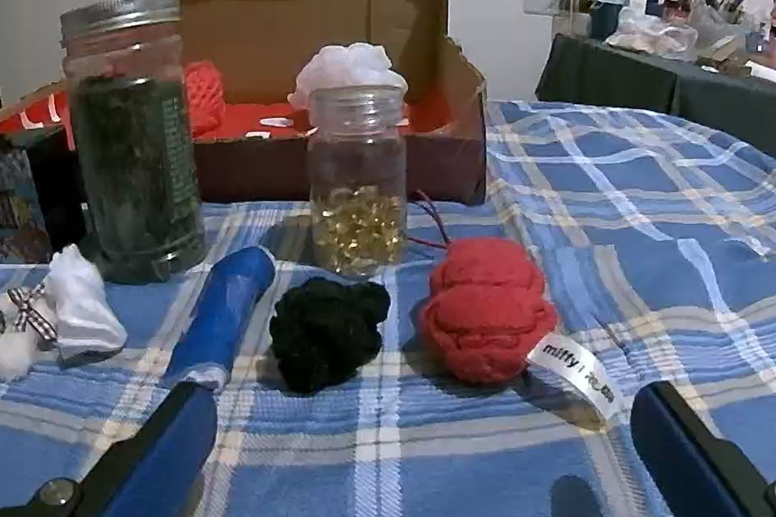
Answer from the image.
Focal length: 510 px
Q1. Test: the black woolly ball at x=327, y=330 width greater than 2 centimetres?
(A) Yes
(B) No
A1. A

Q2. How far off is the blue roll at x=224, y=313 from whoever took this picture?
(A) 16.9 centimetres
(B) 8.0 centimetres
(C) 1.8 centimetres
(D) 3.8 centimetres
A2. A

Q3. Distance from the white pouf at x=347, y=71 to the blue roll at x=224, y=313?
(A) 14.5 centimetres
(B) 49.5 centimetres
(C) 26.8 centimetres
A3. C

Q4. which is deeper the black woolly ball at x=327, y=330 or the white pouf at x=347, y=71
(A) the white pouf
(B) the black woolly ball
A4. A

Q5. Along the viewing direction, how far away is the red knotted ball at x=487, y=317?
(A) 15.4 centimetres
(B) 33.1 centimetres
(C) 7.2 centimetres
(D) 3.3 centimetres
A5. A

